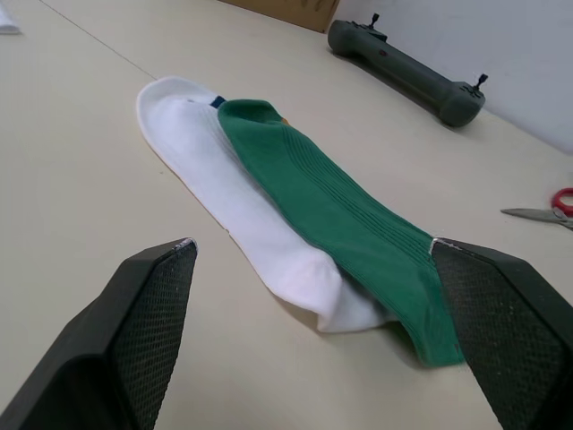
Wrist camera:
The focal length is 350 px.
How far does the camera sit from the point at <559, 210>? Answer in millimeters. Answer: Somewhere near 360 mm.
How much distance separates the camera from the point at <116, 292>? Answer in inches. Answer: Approximately 2.6 in.
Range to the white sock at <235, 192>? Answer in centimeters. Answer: 20.7 cm or so.
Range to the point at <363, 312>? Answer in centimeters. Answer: Close to 16.8 cm.
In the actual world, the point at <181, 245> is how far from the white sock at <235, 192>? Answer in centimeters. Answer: Approximately 11.8 cm.
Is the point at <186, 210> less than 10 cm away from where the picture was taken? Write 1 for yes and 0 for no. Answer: 0
